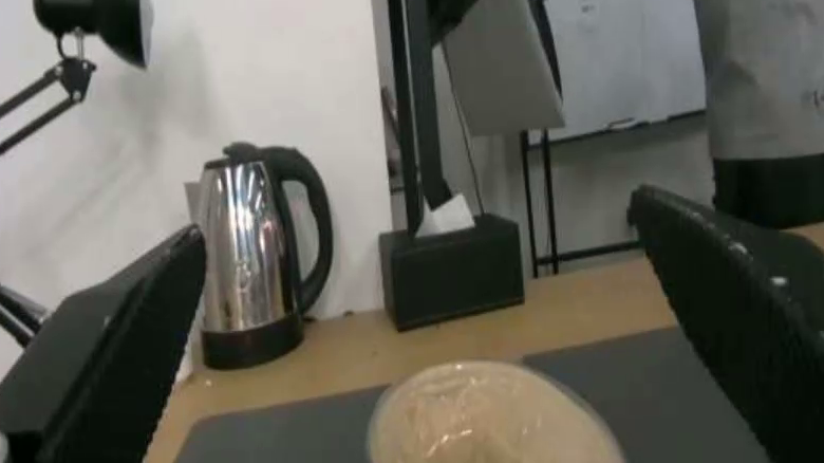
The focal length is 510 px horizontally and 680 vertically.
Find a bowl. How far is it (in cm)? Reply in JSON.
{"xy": [501, 457], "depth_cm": 37.0}
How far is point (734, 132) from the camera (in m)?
1.196
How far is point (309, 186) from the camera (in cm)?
77.6
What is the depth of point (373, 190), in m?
0.856
